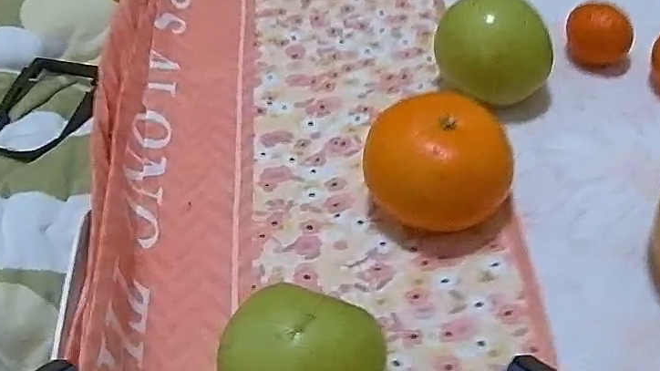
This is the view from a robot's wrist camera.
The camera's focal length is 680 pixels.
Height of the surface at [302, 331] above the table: 45 millimeters
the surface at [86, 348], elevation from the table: 38 millimeters
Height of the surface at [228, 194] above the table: 0 millimeters
